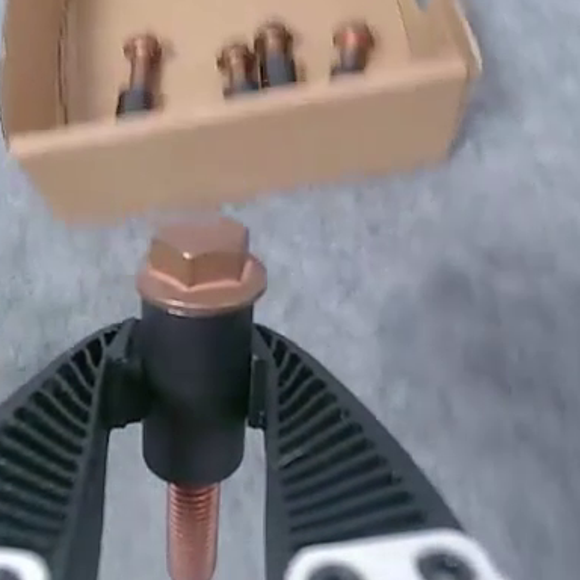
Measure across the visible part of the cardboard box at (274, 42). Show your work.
Actual size: about 20.5 cm
Opposite edges: (3, 42), (475, 42)
Size in pixels = 475 - 3 = 472 px
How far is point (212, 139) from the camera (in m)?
0.278
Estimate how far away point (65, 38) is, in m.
0.381
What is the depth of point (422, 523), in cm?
8.0
